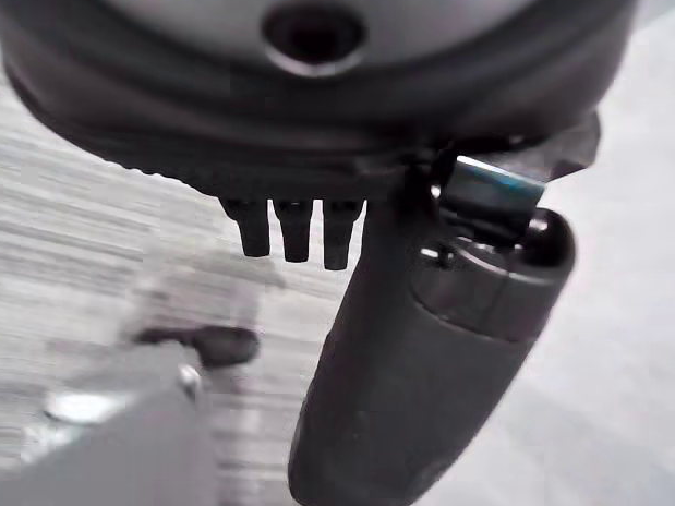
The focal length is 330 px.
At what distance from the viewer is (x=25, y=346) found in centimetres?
50.7

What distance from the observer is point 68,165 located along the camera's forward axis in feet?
1.81

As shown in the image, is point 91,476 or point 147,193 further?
point 147,193

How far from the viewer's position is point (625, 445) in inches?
14.68

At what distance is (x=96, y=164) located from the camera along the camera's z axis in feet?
1.85

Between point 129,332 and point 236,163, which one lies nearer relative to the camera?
point 236,163

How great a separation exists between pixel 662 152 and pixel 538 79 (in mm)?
559

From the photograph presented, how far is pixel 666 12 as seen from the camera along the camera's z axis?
1.477ft

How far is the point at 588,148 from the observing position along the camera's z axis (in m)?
0.06

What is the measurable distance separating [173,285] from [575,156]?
626 mm

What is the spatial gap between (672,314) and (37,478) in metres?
0.57

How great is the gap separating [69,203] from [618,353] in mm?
840

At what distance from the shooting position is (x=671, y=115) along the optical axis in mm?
429

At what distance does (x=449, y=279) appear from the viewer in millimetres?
53

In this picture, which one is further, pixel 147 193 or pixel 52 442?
pixel 147 193

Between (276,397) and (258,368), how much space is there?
0.07 m

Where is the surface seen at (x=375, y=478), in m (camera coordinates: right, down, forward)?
(0.008, 0.046, 0.066)

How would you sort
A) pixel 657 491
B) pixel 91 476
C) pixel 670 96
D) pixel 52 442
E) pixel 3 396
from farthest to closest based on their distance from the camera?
pixel 3 396, pixel 670 96, pixel 657 491, pixel 52 442, pixel 91 476

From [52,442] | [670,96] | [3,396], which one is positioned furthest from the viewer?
[3,396]

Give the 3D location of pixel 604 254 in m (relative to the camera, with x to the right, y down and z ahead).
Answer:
(0.373, 0.003, 0.460)

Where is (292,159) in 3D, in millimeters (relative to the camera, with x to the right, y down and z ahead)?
(-8, -17, 61)

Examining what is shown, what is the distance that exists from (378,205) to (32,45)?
6.3 cm

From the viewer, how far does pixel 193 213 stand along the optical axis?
60.4 centimetres
